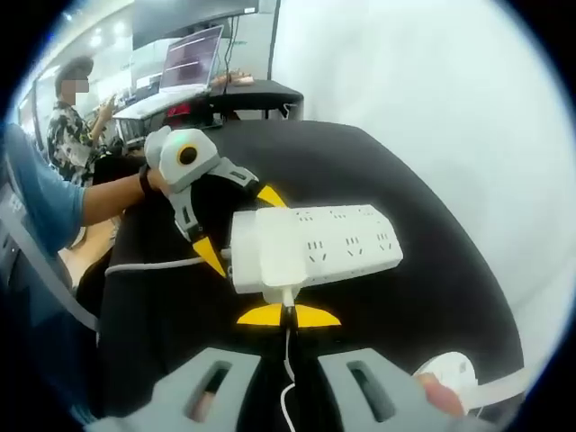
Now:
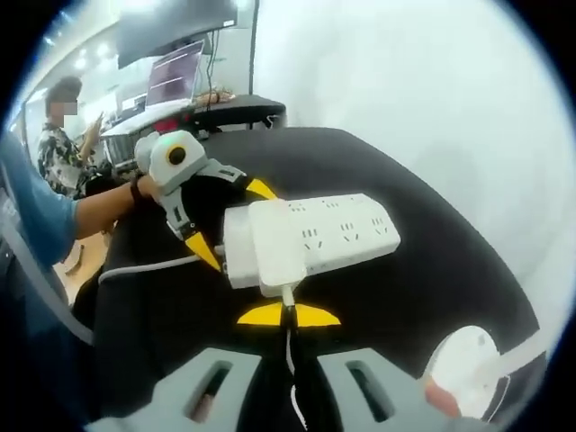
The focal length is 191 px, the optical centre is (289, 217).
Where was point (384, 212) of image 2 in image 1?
[390, 227]
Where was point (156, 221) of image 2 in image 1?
[164, 217]
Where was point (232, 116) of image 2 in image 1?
[249, 101]
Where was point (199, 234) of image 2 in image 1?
[206, 239]
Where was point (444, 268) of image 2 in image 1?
[438, 291]
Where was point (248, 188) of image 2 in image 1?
[259, 195]
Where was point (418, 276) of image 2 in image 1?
[412, 297]
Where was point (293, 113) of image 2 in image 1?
[310, 106]
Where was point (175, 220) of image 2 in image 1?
[183, 221]
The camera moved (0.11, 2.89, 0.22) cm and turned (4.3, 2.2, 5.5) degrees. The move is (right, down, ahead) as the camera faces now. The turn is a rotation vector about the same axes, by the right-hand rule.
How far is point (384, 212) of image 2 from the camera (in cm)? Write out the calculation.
Same point in image 1: (390, 227)
Lens distortion: too large to triangulate
Depth by eye ≈ 22.4 cm
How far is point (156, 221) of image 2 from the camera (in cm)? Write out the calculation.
Same point in image 1: (164, 217)
Lens distortion: too large to triangulate
Depth by eye ≈ 23.1 cm
